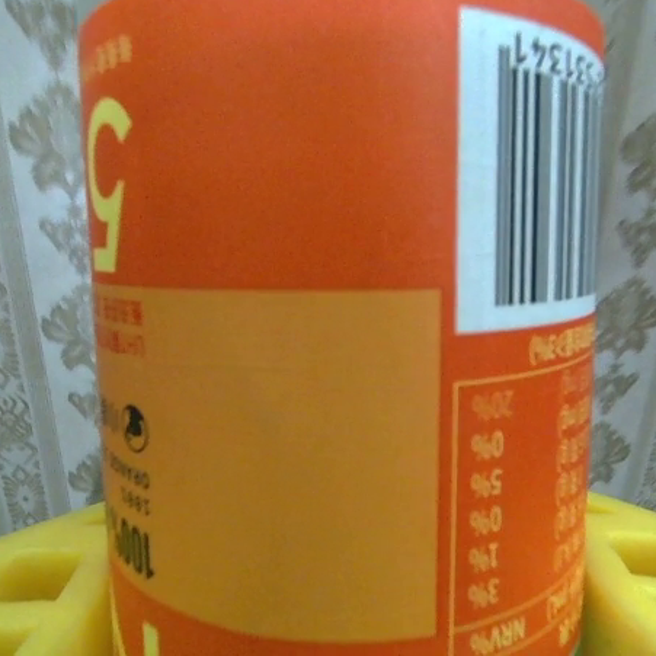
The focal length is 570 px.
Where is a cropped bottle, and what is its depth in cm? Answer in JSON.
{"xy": [341, 150], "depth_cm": 4.9}
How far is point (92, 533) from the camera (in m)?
0.08
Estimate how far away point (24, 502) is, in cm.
46.2
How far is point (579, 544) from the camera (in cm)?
6.6
